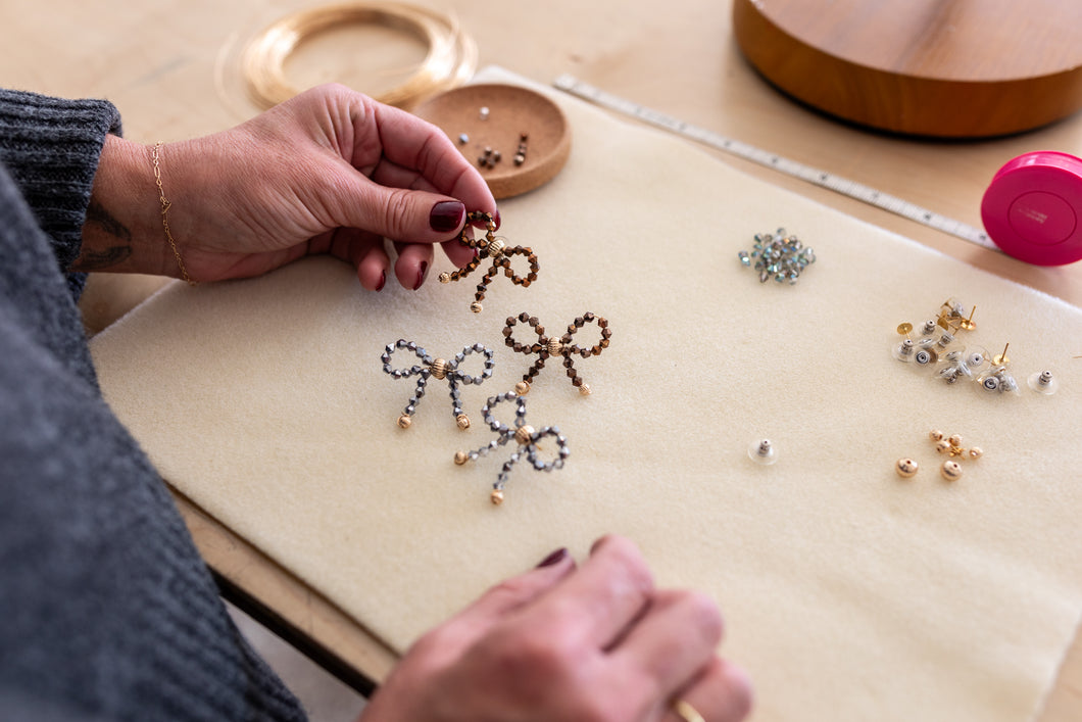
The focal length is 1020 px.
**Question:** In this image, which is closer: the measuring tape at (777,162) or the beaded bow earring at (520,438)?
**Answer:** the beaded bow earring

**Question:** how wide would u say the beaded bow earring at (520,438) is
Answer in centimeters.
**Answer:** 4.1 cm

**Question:** Set the gripper width for the brown beaded bow at (555,347): how wide is it in centimeters?
**Answer:** 3.6 cm

**Question:** Next: overall length of the small round wooden dish at (503,133). Answer in centimeters.
**Answer:** 7.2 cm

**Question:** Which is further off, the small round wooden dish at (503,133) or the gold chain bracelet at (165,213)?
**Answer:** the small round wooden dish

